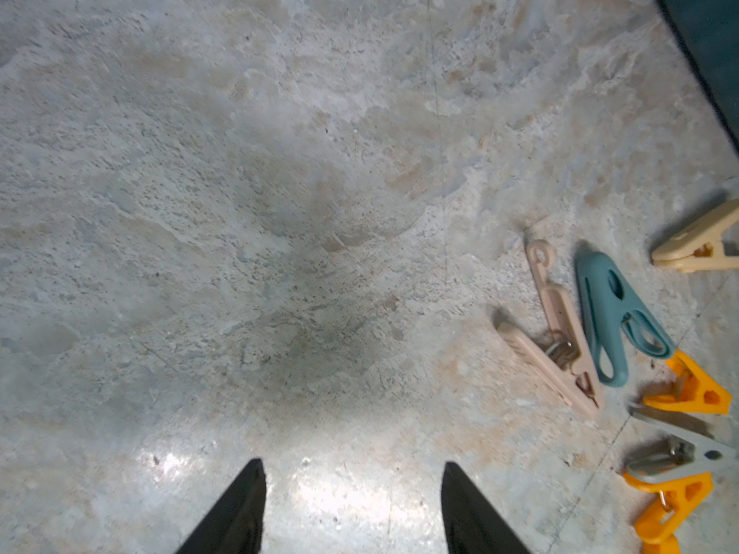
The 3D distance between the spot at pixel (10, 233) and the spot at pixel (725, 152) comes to 33.1 centimetres.
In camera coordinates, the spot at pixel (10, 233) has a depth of 10.9 centimetres.
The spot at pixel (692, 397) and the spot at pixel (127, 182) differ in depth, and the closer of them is the spot at pixel (127, 182).
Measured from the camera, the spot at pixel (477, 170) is 15.2 centimetres away.
